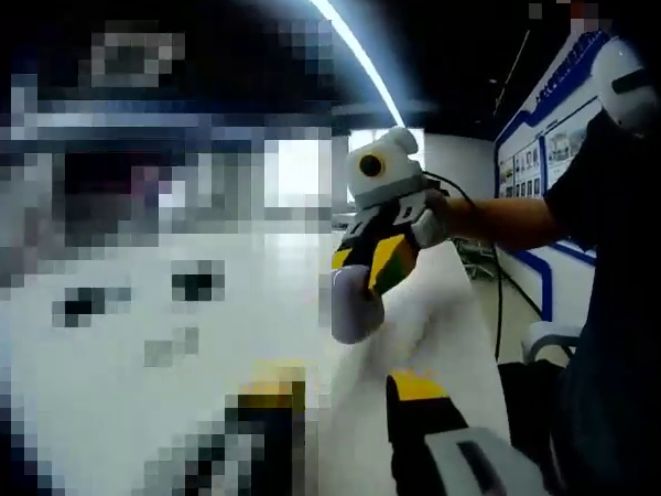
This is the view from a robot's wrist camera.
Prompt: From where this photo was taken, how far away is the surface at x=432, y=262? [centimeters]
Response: Roughly 45.9 centimeters

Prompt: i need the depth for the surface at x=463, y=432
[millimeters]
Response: Roughly 44 millimeters

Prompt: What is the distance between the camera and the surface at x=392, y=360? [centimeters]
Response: Roughly 15.8 centimeters

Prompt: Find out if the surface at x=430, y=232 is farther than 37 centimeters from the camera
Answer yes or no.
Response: No

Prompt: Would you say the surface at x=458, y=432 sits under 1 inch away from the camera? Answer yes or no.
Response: No

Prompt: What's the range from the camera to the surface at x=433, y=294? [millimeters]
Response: Roughly 288 millimeters

